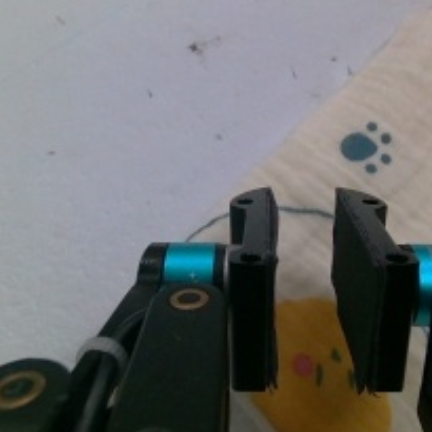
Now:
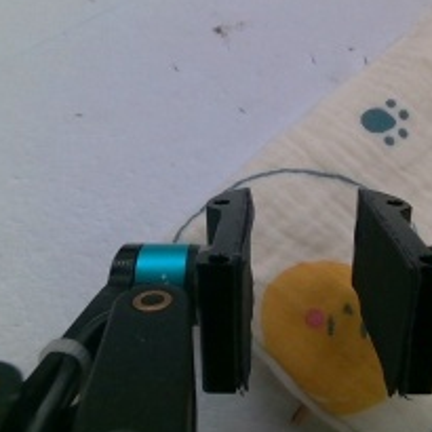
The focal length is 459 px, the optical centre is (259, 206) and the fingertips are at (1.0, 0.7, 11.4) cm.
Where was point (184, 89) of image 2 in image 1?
[158, 117]
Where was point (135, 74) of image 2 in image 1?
[108, 103]
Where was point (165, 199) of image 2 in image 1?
[141, 241]
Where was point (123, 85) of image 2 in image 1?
[96, 116]
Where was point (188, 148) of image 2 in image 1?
[163, 183]
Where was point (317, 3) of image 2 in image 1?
[297, 9]
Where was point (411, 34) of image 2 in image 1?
[396, 42]
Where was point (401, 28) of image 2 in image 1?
[386, 32]
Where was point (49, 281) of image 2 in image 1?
[25, 337]
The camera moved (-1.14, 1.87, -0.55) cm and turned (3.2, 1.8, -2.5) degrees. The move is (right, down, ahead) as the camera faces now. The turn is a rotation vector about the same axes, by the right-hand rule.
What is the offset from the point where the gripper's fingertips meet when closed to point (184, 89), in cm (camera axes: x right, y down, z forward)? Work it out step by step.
In image 1: (158, 117)
Lens distortion: small
Corrected for the turn = (158, 117) rotated by (-3.2, -1.8, 2.5) degrees = (147, 138)
Disparity in y = 138 - 89 = 49 px
Pixels from centre = 138 - 206 = -68 px
Depth = (focal length * move down - pixels from centre * move ahead) / disparity = (459 * 1.87 - (-68) * (-0.55)) / 49 = (858.33 - 37.4) / 49 = 820.93 / 49 = 16.8 cm
Right of the camera = (x - centre x) * depth / focal length = (184 - 259) * 16.8 / 459 = -2.7 cm
Down from the camera = (y - centre y) * depth / focal length = (89 - 206) * 16.8 / 459 = -4.3 cm
Offset = (right, down, depth) - fingertips = (-2.7, -4.3, 16.8) - (1.0, 0.7, 11.4) = (-3.7, -5.0, 5.4) cm
Would the fingertips close on that exact spot? no
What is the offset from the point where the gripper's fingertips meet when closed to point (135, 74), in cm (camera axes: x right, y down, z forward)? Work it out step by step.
In image 1: (108, 103)
Lens distortion: small
Corrected for the turn = (108, 103) rotated by (-3.2, -1.8, 2.5) degrees = (98, 122)
Disparity in y = 122 - 74 = 48 px
Pixels from centre = 122 - 206 = -84 px
Depth = (focal length * move down - pixels from centre * move ahead) / disparity = (459 * 1.87 - (-84) * (-0.55)) / 48 = (858.33 - 46.2) / 48 = 812.13 / 48 = 16.9 cm
Right of the camera = (x - centre x) * depth / focal length = (135 - 259) * 16.9 / 459 = -4.6 cm
Down from the camera = (y - centre y) * depth / focal length = (74 - 206) * 16.9 / 459 = -4.9 cm
Offset = (right, down, depth) - fingertips = (-4.6, -4.9, 16.9) - (1.0, 0.7, 11.4) = (-5.6, -5.6, 5.5) cm
Would the fingertips close on that exact spot? no
